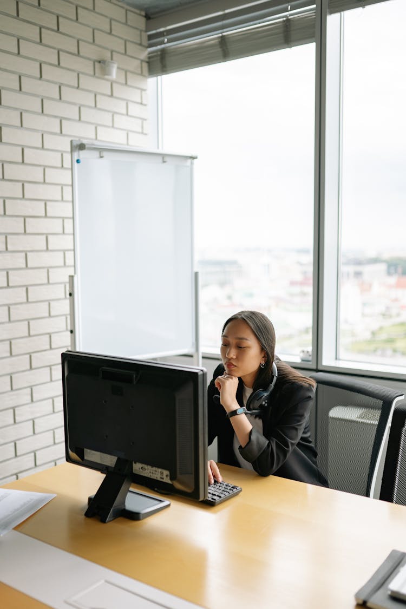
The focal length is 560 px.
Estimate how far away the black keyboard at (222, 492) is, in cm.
161.4
